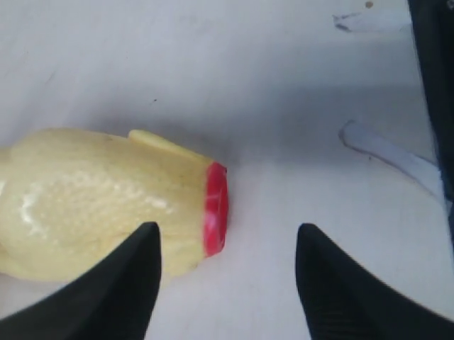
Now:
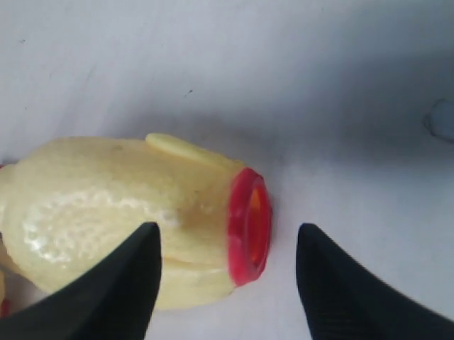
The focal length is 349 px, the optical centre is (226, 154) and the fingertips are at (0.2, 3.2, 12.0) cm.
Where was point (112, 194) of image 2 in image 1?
[110, 175]
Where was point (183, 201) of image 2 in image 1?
[170, 183]
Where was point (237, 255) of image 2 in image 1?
[210, 229]
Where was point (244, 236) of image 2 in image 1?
[217, 215]
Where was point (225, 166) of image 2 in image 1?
[199, 158]
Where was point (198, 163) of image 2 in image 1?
[177, 155]
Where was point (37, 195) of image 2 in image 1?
[38, 173]
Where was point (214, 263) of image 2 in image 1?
[192, 237]
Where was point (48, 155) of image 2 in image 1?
[46, 140]
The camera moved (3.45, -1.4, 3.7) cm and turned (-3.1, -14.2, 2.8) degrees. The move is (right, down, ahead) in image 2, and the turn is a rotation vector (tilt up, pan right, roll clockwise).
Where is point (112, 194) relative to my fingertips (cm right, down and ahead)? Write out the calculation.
Same point in image 1: (110, 175)
Lens distortion: small
With the camera's turn undone = (110, 175) rotated by (3.1, 14.2, -2.8) degrees = (201, 159)
Shift in x = 201 - 112 = 89 px
Pixels from centre = 201 - 226 = -25 px
Depth = (focal length * move right - pixels from centre * move ahead) / shift = (349 * 3.45 - (-25) * 3.7) / 89 = (1204.05 - (-92.5)) / 89 = 1296.55 / 89 = 14.6 cm
Right of the camera = (x - centre x) * depth / focal length = (112 - 226) * 14.6 / 349 = -4.8 cm
Down from the camera = (y - centre y) * depth / focal length = (194 - 154) * 14.6 / 349 = 1.7 cm
Offset = (right, down, depth) - fingertips = (-4.8, 1.7, 14.6) - (0.2, 3.2, 12.0) = (-5.0, -1.5, 2.6) cm
Between the fingers? no
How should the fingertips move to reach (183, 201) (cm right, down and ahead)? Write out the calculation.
Same point in image 1: (170, 183)
Lens distortion: small
With the camera's turn undone = (170, 183) rotated by (3.1, 14.2, -2.8) degrees = (258, 164)
Shift in x = 258 - 183 = 75 px
Pixels from centre = 258 - 226 = 32 px
Depth = (focal length * move right - pixels from centre * move ahead) / shift = (349 * 3.45 - 32 * 3.7) / 75 = (1204.05 - 118.4) / 75 = 1085.65 / 75 = 14.5 cm
Right of the camera = (x - centre x) * depth / focal length = (183 - 226) * 14.5 / 349 = -1.8 cm
Down from the camera = (y - centre y) * depth / focal length = (201 - 154) * 14.5 / 349 = 2.0 cm
Offset = (right, down, depth) - fingertips = (-1.8, 2.0, 14.5) - (0.2, 3.2, 12.0) = (-2.0, -1.2, 2.5) cm
Between the fingers? no
